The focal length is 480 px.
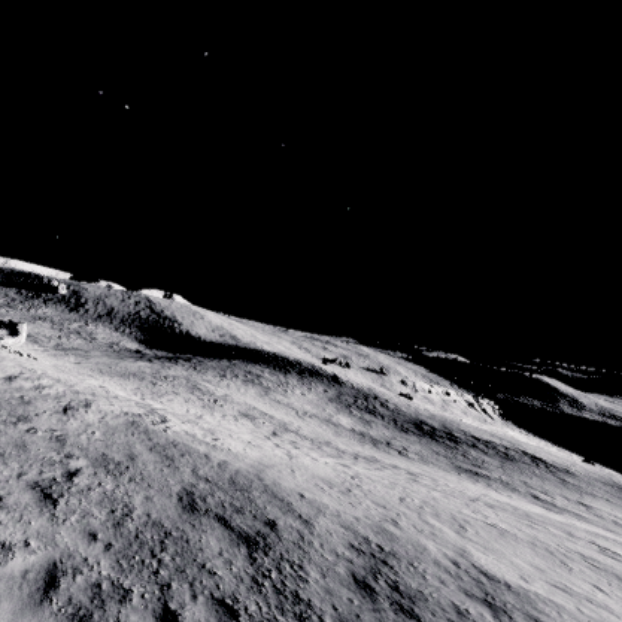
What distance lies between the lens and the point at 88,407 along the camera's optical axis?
1505 cm

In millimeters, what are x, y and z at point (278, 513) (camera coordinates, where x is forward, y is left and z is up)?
(11713, 876, -4938)

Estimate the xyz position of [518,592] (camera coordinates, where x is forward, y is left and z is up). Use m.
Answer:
(11.42, -4.47, -6.25)

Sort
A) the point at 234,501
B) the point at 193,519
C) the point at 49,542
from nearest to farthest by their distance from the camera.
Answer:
the point at 49,542
the point at 193,519
the point at 234,501

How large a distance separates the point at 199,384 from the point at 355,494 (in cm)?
3669

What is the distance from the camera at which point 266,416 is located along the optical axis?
42.9 metres

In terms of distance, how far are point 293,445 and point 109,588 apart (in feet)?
75.0

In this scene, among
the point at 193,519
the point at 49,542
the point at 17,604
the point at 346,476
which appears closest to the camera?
the point at 17,604

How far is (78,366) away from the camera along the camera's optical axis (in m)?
40.5

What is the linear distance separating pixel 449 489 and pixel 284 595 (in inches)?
803

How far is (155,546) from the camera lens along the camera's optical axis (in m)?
8.77

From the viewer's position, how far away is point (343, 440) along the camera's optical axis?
152ft

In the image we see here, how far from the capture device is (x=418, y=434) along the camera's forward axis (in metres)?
62.1

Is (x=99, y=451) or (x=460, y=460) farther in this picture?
(x=460, y=460)

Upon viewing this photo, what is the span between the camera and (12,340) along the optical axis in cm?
3758

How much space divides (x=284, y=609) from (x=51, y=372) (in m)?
16.6

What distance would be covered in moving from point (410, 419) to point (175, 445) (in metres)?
59.7

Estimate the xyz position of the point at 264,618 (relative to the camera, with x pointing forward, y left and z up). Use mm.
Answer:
(7880, 806, -4999)

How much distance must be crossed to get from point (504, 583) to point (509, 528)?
7012 millimetres

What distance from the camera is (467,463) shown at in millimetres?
52803

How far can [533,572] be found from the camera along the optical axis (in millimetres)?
13361

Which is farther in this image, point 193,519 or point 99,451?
point 99,451

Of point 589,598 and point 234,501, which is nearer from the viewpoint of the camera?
point 234,501
